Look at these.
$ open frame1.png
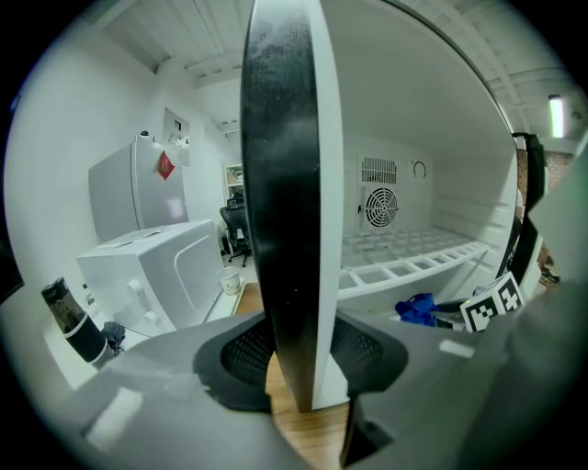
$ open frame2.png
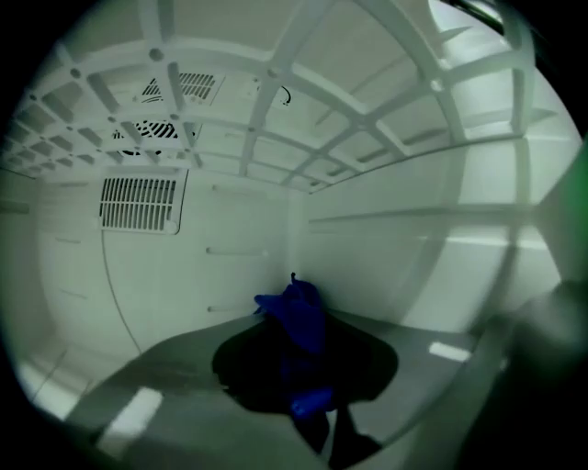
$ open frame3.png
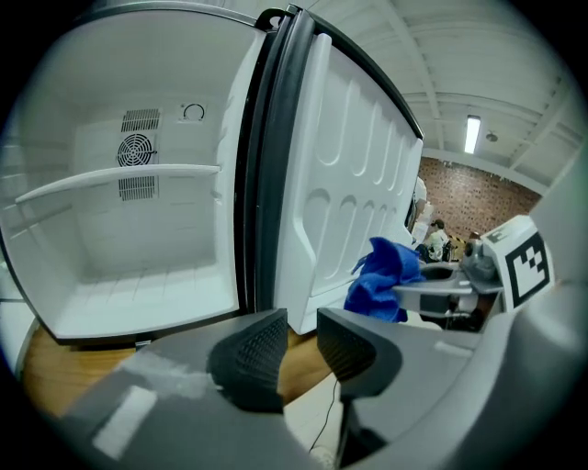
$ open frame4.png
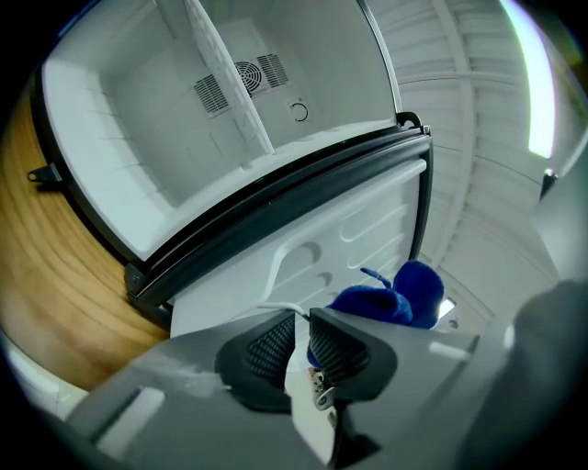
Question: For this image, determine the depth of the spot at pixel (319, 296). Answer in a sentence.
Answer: The spot at pixel (319, 296) sits about 21.4 centimeters away.

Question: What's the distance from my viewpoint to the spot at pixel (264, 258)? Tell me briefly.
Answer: About 11.5 centimeters from the camera.

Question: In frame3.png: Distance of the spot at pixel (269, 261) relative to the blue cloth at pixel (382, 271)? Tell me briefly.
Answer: Straight line: 13.2 centimeters.

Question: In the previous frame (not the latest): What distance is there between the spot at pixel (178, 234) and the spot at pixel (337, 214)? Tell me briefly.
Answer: Looks like 36.3 centimeters.

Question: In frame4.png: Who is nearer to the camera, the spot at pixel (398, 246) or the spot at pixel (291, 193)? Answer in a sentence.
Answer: The spot at pixel (291, 193) is closer to the camera.

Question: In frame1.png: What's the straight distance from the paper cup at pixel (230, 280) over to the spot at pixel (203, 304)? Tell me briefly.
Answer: Approximately 12.1 centimeters.

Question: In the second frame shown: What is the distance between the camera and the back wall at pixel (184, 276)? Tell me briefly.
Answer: Maybe 10.6 centimeters.

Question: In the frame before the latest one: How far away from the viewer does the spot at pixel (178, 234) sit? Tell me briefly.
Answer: Roughly 27.9 centimeters from the viewpoint.

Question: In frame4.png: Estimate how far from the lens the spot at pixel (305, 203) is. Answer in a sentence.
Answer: It's about 12.2 centimeters away.

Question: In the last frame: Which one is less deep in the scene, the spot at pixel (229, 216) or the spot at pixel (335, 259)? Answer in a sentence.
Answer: The spot at pixel (229, 216) is closer to the camera.

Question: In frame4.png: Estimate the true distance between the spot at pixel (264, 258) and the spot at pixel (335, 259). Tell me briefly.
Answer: Approximately 10.6 centimeters.

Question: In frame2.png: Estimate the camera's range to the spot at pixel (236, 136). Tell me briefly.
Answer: About 11.4 centimeters from the camera.

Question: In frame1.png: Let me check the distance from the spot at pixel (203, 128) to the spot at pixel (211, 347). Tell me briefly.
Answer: Looks like 276.8 centimeters.

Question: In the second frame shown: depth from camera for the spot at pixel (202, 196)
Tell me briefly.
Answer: 11.2 centimeters.

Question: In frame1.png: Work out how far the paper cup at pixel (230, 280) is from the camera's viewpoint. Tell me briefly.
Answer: Maybe 43.4 centimeters.

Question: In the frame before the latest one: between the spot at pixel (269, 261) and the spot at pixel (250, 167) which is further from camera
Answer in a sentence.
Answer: The spot at pixel (269, 261), it's more distant.

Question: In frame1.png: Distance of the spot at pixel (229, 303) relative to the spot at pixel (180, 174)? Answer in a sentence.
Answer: I'd say 109.9 centimeters.

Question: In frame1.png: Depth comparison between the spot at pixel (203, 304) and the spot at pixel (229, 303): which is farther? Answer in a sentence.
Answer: My answer is the spot at pixel (229, 303).

